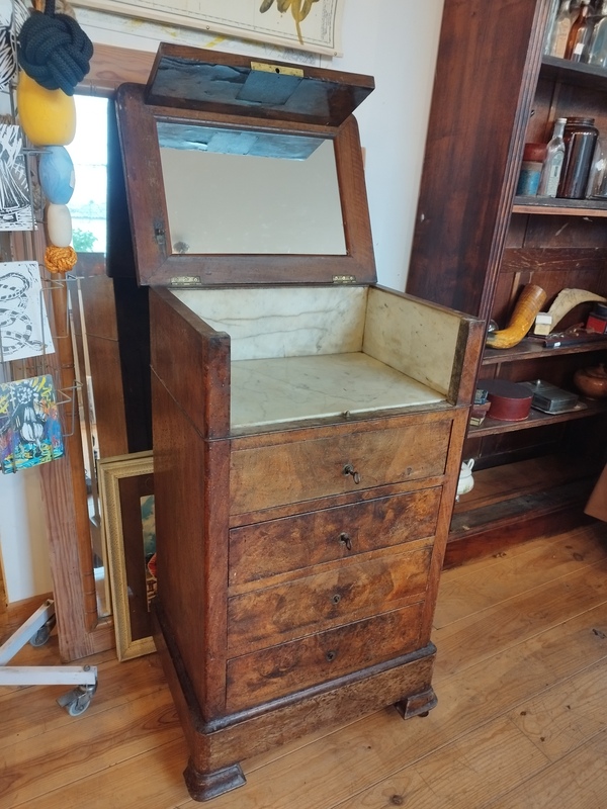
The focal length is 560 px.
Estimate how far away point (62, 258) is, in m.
0.952
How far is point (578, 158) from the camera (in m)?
1.654
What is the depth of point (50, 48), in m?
0.821
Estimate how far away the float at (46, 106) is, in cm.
89.7
